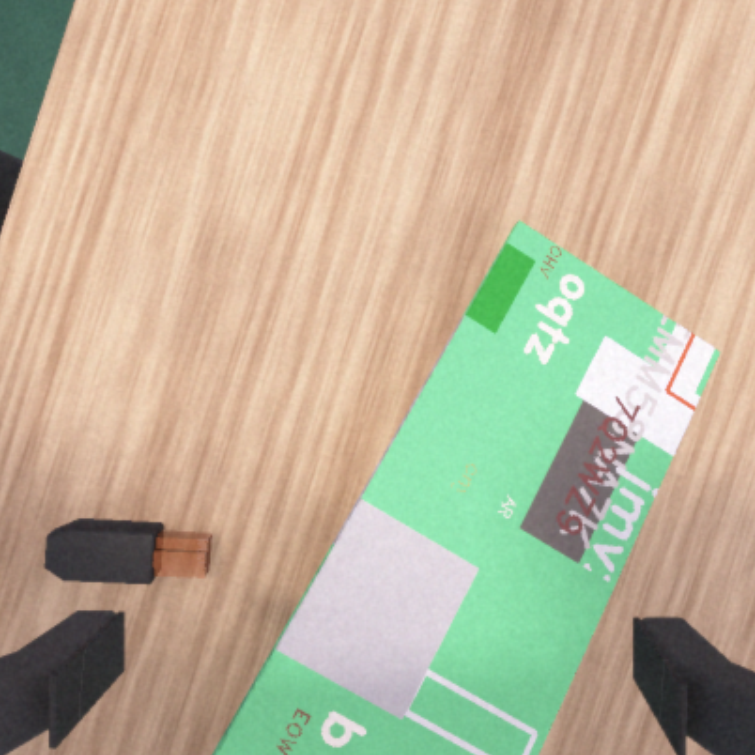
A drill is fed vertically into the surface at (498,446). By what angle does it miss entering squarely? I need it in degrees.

14

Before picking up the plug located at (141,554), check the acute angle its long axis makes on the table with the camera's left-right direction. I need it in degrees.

4

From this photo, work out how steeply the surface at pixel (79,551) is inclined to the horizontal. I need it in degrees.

0

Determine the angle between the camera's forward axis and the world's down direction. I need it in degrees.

6

